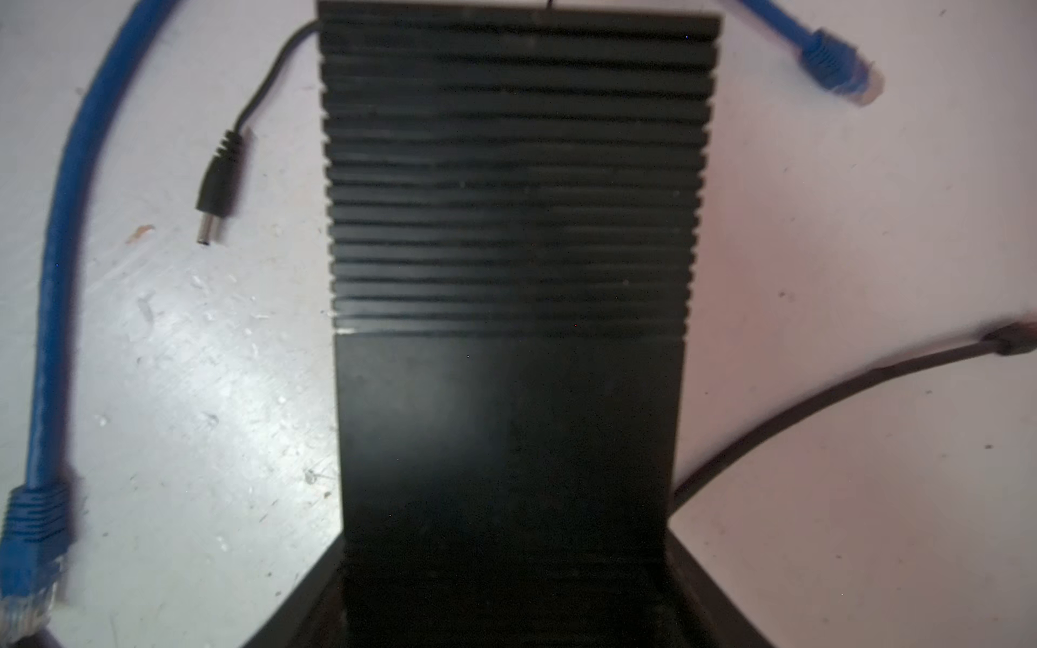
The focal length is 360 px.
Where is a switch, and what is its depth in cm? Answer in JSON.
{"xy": [508, 281], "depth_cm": 6.4}
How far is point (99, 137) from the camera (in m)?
0.115
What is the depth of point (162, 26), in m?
0.117
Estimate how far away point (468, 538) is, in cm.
7.0
